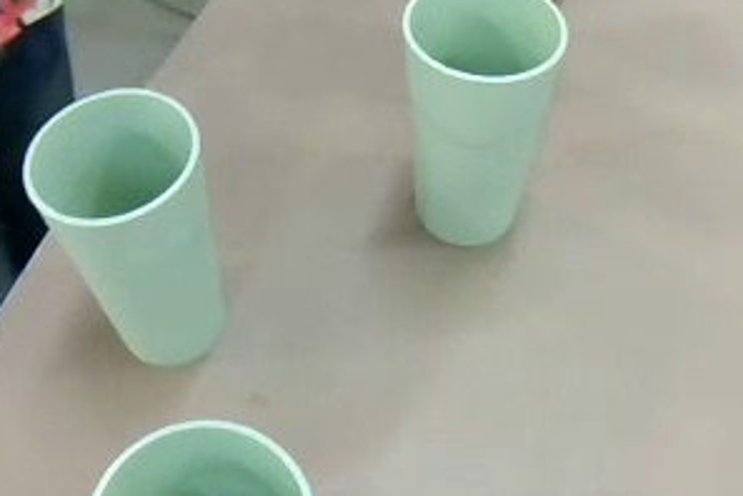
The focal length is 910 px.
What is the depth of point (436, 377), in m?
0.544
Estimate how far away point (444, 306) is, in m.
0.567
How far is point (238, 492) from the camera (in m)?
0.398
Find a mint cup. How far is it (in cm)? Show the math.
Pixel: (484, 38)
Endpoints: (414, 110), (546, 110)
Size in the image = 546 − 414 = 132 px
Actual size ≈ 7.3 cm
Depth = focal length × actual size ÷ size in the image = 910 × 7.3 ÷ 132 = 50.3 cm
